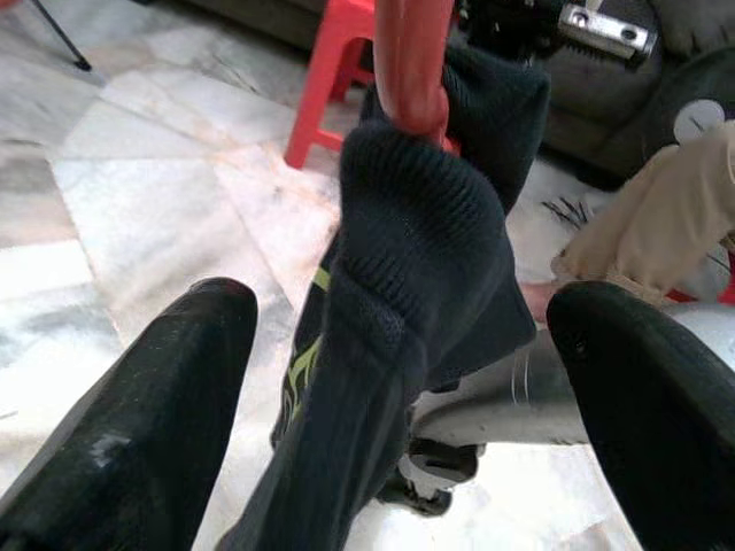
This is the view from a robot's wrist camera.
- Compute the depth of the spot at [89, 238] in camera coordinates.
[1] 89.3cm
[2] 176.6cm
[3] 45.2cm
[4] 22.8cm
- 1
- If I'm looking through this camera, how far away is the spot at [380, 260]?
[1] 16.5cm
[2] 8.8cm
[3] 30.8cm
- 2
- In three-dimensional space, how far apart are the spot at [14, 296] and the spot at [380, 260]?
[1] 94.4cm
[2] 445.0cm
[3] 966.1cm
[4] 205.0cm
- 1
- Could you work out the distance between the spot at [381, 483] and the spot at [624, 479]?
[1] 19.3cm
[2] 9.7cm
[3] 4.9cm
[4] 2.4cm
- 3
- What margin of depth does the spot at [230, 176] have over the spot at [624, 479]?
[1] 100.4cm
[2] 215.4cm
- 1
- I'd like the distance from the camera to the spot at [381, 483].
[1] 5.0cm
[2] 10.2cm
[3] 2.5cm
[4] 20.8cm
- 2
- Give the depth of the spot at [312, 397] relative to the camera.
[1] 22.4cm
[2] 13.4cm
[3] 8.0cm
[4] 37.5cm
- 3
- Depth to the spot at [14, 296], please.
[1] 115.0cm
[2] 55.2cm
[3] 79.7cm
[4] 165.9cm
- 3
